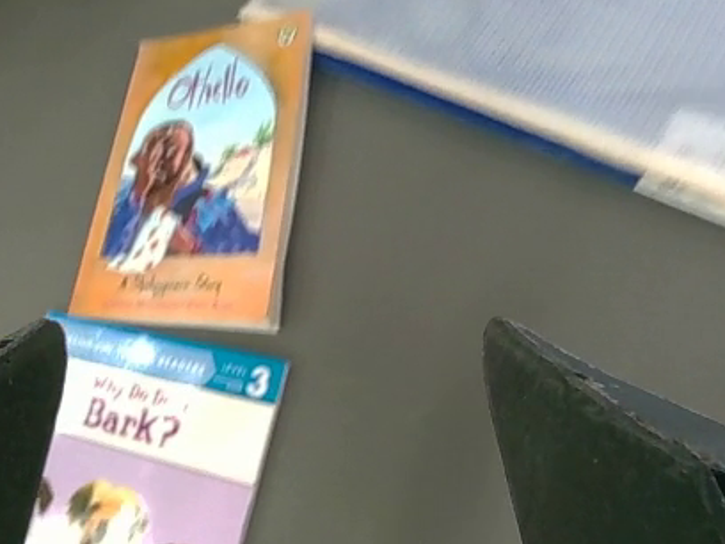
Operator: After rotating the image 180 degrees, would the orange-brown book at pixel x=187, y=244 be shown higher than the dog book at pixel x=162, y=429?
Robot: no
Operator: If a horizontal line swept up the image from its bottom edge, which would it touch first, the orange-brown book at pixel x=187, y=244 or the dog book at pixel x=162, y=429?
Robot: the dog book
